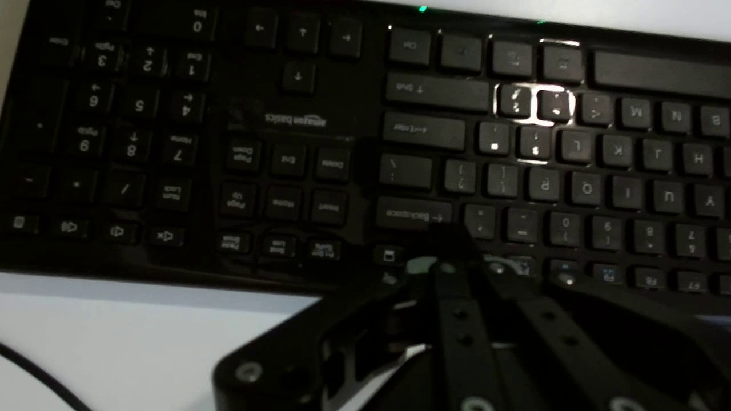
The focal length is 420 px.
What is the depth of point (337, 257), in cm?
17.4
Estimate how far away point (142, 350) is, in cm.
19.0
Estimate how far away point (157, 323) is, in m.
0.19
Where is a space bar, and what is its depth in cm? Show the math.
Pixel: (623, 70)
Opposite edges: (660, 91), (664, 58)
Span in pixels = √((664 − 660)² + (91 − 58)²) = 33 px
Physical span ≈ 1.6 cm
Distance = focal length × physical span / span in pixels = 420 × 1.6 / 33 = 20.4 cm
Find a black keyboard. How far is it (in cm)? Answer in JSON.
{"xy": [247, 140], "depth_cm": 17.9}
